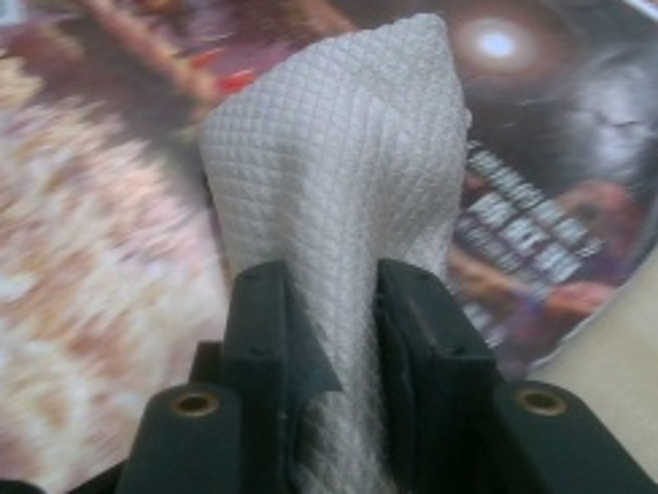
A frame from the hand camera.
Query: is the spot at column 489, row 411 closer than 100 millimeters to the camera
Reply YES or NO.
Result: YES
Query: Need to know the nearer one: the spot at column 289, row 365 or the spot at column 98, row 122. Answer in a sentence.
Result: In the comparison between the spot at column 289, row 365 and the spot at column 98, row 122, the closer to the camera is the spot at column 289, row 365.
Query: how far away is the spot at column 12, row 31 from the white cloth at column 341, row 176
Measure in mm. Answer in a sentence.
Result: The estimated distance from the spot at column 12, row 31 to the white cloth at column 341, row 176 is 105 millimeters.
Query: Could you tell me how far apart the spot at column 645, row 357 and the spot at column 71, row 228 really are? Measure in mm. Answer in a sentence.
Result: A straight line from the spot at column 645, row 357 to the spot at column 71, row 228 would be 128 millimeters long.
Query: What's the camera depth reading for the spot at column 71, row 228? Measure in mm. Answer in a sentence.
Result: The estimated depth of the spot at column 71, row 228 from the camera is 119 millimeters.
